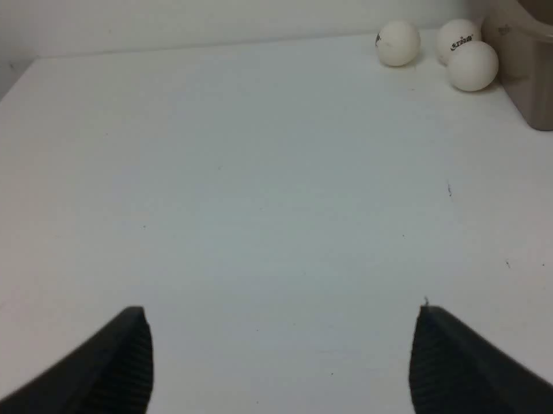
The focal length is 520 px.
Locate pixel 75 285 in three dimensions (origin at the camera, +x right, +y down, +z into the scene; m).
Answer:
(-0.118, 0.046, 0.305)

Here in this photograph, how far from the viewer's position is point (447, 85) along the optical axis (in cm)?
45.5

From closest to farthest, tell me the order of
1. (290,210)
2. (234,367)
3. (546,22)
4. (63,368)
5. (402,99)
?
(63,368) → (234,367) → (290,210) → (402,99) → (546,22)

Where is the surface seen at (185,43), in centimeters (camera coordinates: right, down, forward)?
(-9.7, -17.5, 56.0)

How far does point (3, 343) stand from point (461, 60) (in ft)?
1.253

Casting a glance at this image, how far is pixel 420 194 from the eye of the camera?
34.6cm

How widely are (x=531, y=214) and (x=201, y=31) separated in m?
0.379

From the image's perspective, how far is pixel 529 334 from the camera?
0.258 m

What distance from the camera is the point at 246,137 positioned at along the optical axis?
16.40 inches

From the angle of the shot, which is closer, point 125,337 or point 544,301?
point 125,337

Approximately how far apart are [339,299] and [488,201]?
127 millimetres

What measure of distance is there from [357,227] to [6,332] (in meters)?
0.210

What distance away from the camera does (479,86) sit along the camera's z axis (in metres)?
0.431

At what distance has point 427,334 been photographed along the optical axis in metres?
0.108

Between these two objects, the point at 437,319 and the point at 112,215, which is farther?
the point at 112,215

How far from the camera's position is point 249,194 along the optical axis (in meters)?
0.360

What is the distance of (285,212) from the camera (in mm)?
342

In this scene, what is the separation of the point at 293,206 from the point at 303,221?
0.016 meters

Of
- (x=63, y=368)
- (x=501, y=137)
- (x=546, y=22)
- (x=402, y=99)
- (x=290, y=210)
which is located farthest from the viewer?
(x=546, y=22)

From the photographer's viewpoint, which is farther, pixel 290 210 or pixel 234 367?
pixel 290 210

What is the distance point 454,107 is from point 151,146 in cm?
24.6

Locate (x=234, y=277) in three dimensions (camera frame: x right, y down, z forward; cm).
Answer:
(-2.5, 4.1, 30.2)

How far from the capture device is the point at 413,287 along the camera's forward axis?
28.7 cm
